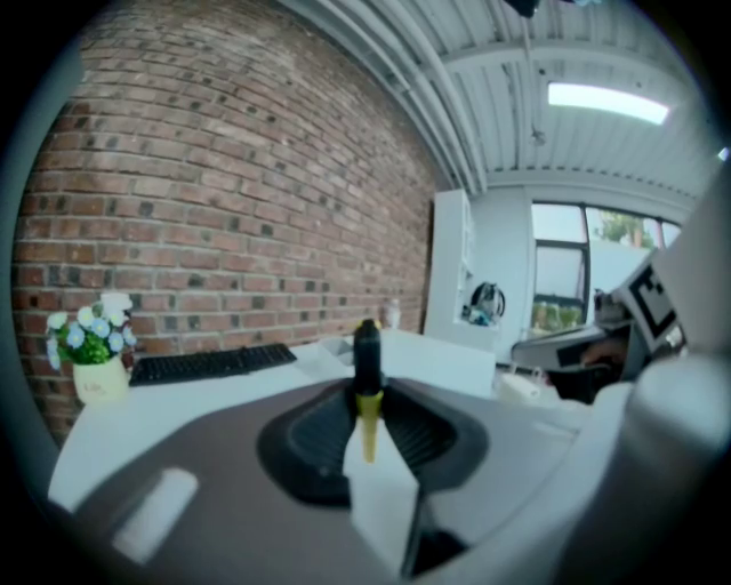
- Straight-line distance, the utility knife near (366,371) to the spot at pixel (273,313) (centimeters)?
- 54.7 centimetres.
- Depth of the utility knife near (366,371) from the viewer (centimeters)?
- 9.0 centimetres.
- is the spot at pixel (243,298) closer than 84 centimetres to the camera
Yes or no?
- Yes.
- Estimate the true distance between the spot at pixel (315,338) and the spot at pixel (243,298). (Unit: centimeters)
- 32.4 centimetres.
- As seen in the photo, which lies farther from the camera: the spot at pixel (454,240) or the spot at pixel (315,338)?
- The spot at pixel (454,240).
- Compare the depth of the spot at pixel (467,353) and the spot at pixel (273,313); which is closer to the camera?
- The spot at pixel (273,313).
